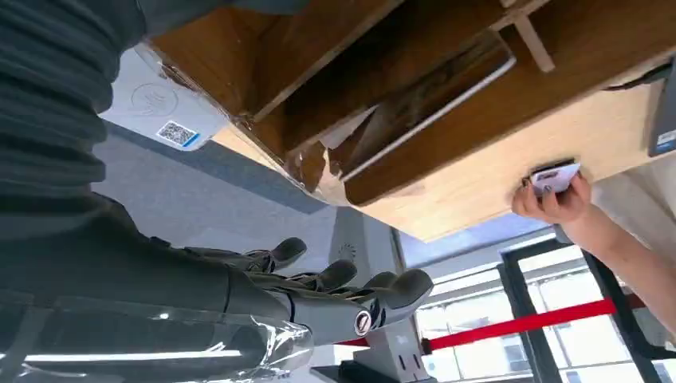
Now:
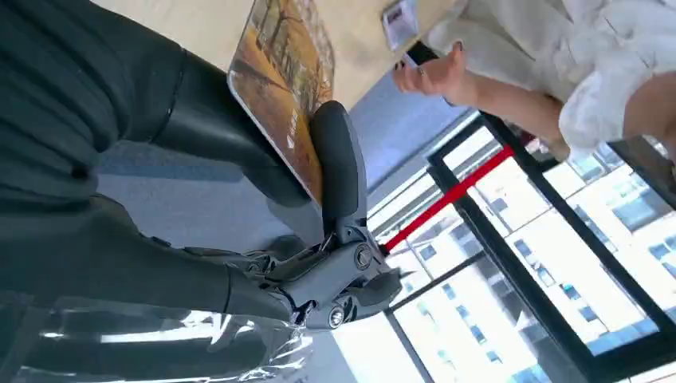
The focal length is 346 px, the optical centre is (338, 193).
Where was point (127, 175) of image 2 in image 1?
[218, 177]
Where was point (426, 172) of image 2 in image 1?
[495, 268]
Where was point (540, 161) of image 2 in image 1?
[653, 343]
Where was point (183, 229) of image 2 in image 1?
[244, 236]
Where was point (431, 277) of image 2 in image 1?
[461, 376]
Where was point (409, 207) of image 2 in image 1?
[462, 291]
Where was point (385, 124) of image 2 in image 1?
hidden
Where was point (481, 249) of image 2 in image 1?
[529, 374]
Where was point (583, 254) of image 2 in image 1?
out of view
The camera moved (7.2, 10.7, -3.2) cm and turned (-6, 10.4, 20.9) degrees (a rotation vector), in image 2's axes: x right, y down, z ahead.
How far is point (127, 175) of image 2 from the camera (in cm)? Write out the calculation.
Match in image 1: (218, 177)
Lens distortion: small
With the camera's turn undone = (218, 177) rotated by (6, -10.4, -20.9) degrees = (138, 198)
Disparity in y = 198 - 175 = 23 px
Pixels from centre = 198 - 193 = 5 px
Depth = (focal length * move down - pixels from centre * move ahead) / disparity = (346 * 10.7 - 5 * (-3.2)) / 23 = (3702.2 - (-16)) / 23 = 3718.2 / 23 = 161.7 cm
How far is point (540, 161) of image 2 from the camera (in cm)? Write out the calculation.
Match in image 1: (653, 343)
Lens distortion: small
With the camera's turn undone = (653, 343) rotated by (6, -10.4, -20.9) degrees = (570, 194)
Disparity in y = 194 - 161 = 33 px
Pixels from centre = 194 - 193 = 1 px
Depth = (focal length * move down - pixels from centre * move ahead) / disparity = (346 * 10.7 - 1 * (-3.2)) / 33 = (3702.2 - (-3.2)) / 33 = 3705.4 / 33 = 112.3 cm
